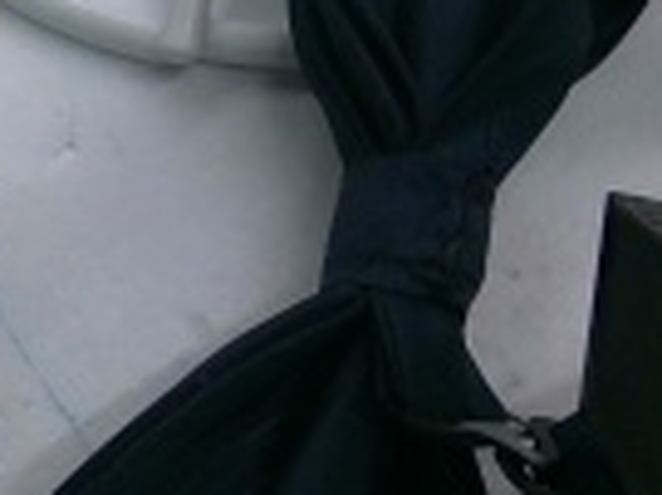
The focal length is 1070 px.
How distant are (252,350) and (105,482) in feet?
0.066

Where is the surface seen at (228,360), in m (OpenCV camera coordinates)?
(-0.011, 0.012, 0.111)

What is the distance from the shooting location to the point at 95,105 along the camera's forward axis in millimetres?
140

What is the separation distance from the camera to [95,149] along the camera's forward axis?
137 millimetres

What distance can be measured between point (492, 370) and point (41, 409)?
55mm

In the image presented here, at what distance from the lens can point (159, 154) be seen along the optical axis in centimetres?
13.8

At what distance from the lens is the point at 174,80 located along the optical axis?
0.142 metres

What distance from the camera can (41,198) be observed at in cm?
13.4

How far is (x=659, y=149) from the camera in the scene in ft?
0.481

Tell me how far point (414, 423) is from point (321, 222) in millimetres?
35

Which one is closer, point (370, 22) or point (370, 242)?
point (370, 242)

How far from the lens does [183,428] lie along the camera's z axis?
0.358 feet

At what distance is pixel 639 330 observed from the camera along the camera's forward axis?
0.309 ft

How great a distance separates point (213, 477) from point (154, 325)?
26 millimetres

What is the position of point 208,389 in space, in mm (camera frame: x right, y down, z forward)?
(-13, 15, 110)

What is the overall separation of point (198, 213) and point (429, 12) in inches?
1.59

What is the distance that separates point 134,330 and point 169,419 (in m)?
0.024

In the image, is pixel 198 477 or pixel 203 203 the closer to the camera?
pixel 198 477

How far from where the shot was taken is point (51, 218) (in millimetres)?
133

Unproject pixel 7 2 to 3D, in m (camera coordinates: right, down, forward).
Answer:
(-0.045, -0.034, 0.142)
